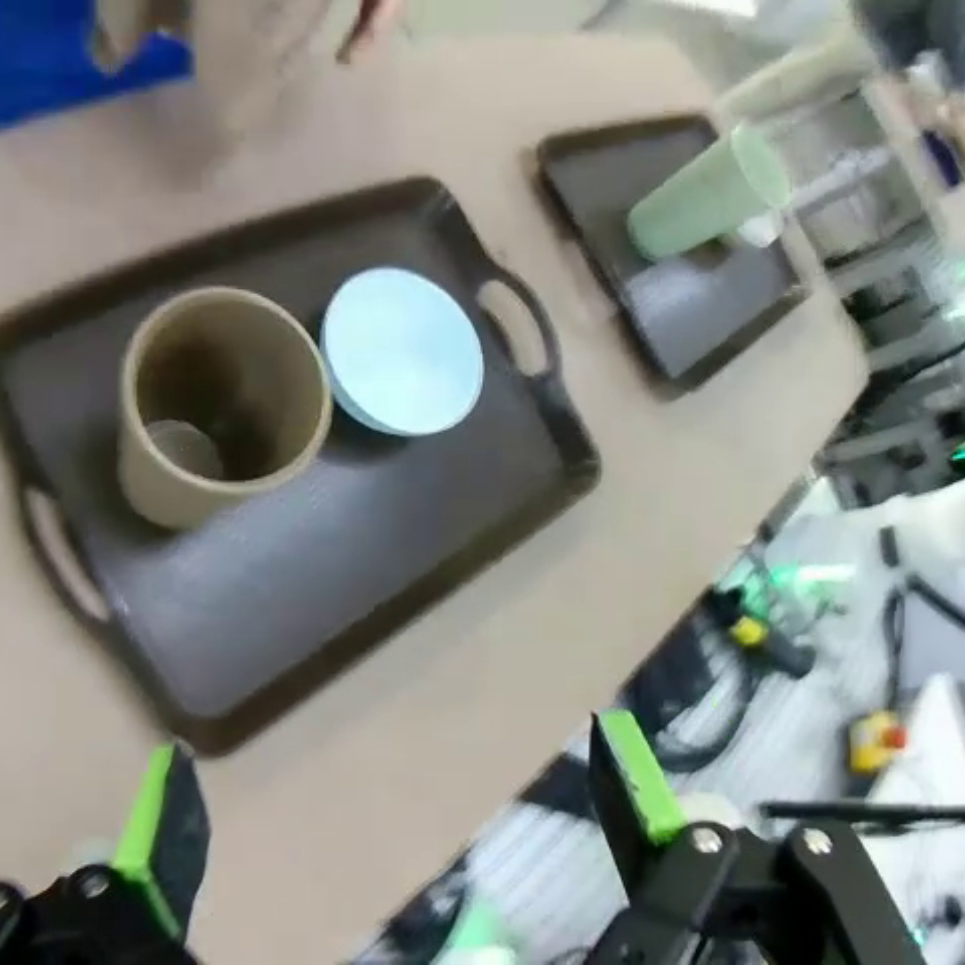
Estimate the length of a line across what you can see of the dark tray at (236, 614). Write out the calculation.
Actual span ≈ 28.7 cm
Edge pixels: (162, 254), (417, 613)
Span in the image = √((417 - 162)² + (613 - 254)²) = 440 px
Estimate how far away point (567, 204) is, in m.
0.633
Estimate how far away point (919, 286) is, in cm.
187.0
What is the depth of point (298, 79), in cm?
53.1
